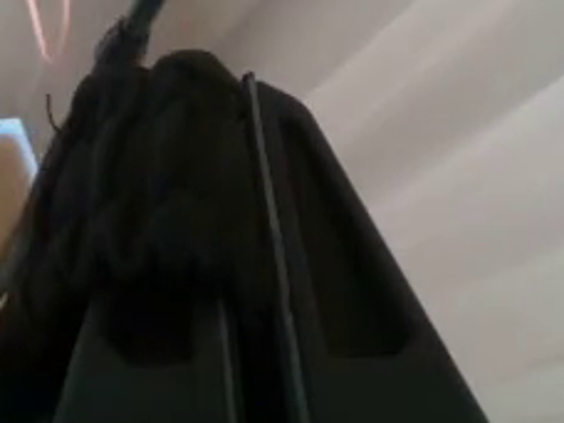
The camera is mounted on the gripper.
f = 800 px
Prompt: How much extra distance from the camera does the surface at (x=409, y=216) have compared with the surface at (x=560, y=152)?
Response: It's 19.2 centimetres deeper.

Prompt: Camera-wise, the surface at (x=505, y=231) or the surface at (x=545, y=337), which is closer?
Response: The surface at (x=505, y=231) is closest.

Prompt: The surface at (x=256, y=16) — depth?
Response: Close to 95.8 centimetres.

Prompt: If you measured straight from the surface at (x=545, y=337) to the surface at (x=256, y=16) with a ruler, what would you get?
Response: Roughly 65.3 centimetres.

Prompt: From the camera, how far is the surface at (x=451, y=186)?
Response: Somewhere near 103.9 centimetres.

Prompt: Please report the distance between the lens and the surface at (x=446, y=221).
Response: Looks like 110.0 centimetres.

